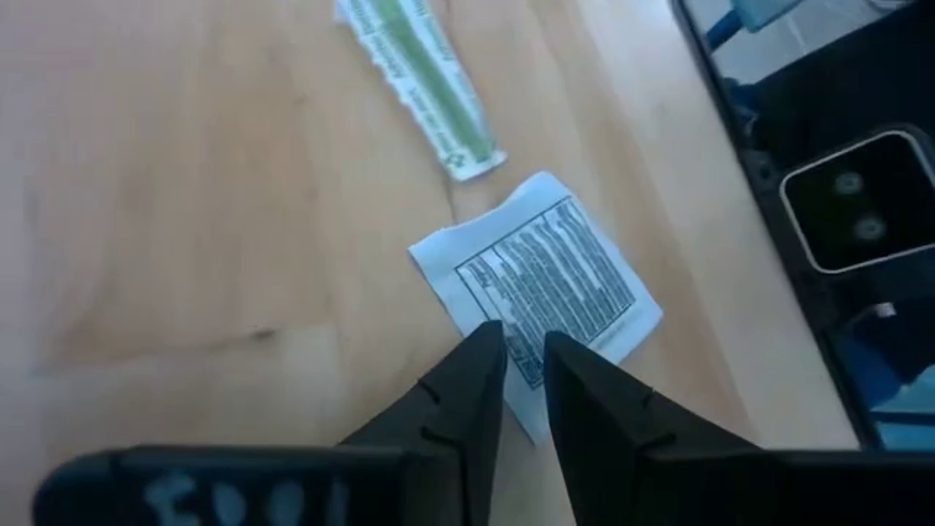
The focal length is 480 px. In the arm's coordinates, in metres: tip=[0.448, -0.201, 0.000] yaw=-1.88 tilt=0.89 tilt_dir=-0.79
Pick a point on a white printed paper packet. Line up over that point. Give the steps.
White printed paper packet: at (523, 268)
Going straight down, the gripper lands at: (509, 351)
Error right in the picture ≈ 0.004 m
Error up in the picture ≈ 0.021 m
Picture right, in the arm's axes = (cos(yaw), sin(yaw)) = (cos(-1.88), sin(-1.88)) = (-0.304, -0.953)
Picture up, in the arm's axes = (-sin(yaw), cos(yaw)) = (0.953, -0.304)
Move = error right * picture right + error up * picture up = 0.004 * (-0.304, -0.953) + 0.021 * (0.953, -0.304) = (0.019, -0.010) m
New position = tip + move = (0.448, -0.201) + (0.019, -0.010) = (0.467, -0.211) m
Distance to move = sqrt(0.019^2 + (-0.010)^2) = 0.021 m
Already lined up (within 0.02 m)? 0.021 >= 0.02, so no
